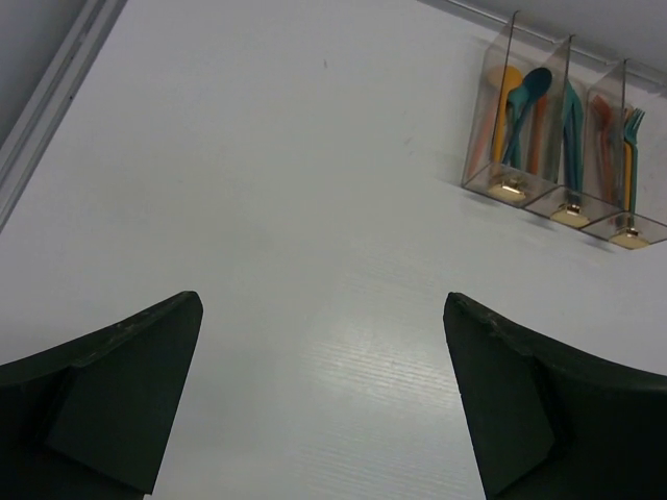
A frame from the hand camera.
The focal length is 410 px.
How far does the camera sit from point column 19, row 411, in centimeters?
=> 6.5
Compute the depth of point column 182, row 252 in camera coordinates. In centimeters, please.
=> 39.0
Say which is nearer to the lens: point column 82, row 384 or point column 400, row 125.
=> point column 82, row 384
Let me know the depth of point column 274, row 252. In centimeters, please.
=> 40.8
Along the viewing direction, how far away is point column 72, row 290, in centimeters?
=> 36.2
